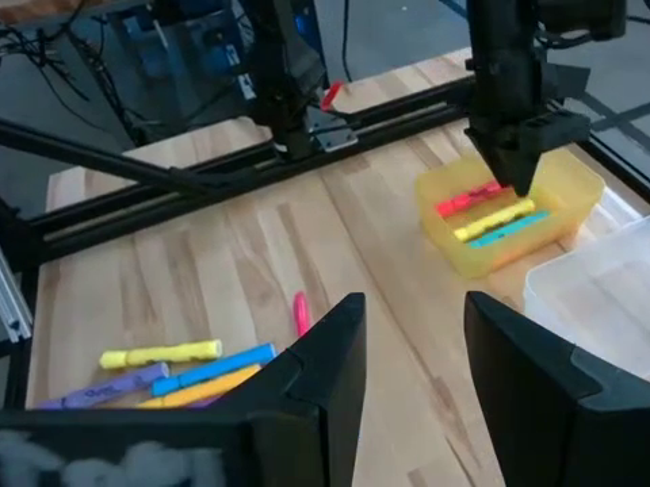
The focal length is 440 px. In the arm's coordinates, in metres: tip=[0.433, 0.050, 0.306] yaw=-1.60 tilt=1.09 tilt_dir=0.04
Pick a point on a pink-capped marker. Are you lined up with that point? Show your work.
Pink-capped marker: pixel (301, 310)
Going straight down, the gripper lands: below the image
Gap right in the image ≈ -0.137 m
Gap up in the image ≈ 0.201 m
Image right, in the arm's axes = (cos(yaw), sin(yaw)) = (cos(-1.60), sin(-1.60)) = (-0.029, -1.000)
Image up, in the arm's axes = (-sin(yaw), cos(yaw)) = (1.000, -0.029)
Move = gap right × image right + gap up × image up = -0.137 × (-0.029, -1.000) + 0.201 × (1.000, -0.029) = (0.205, 0.131) m
New position = tip + move = (0.433, 0.050) + (0.205, 0.131) = (0.638, 0.181) m
Length of the move = √(0.205² + 0.131²) = 0.243 m
Lined up (within 0.02 m)? 0.243 ≥ 0.02, so no
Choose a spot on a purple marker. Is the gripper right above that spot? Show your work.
Purple marker: pixel (133, 380)
Going straight down, the gripper lands: below the image
Gap right in the image ≈ -0.294 m
Gap up in the image ≈ 0.124 m
Image right, in the arm's axes = (cos(yaw), sin(yaw)) = (cos(-1.60), sin(-1.60)) = (-0.029, -1.000)
Image up, in the arm's axes = (-sin(yaw), cos(yaw)) = (1.000, -0.029)
Move = gap right × image right + gap up × image up = -0.294 × (-0.029, -1.000) + 0.124 × (1.000, -0.029) = (0.133, 0.290) m
New position = tip + move = (0.433, 0.050) + (0.133, 0.290) = (0.566, 0.340) m
Length of the move = √(0.133² + 0.290²) = 0.319 m
Lined up (within 0.02 m)? 0.319 ≥ 0.02, so no
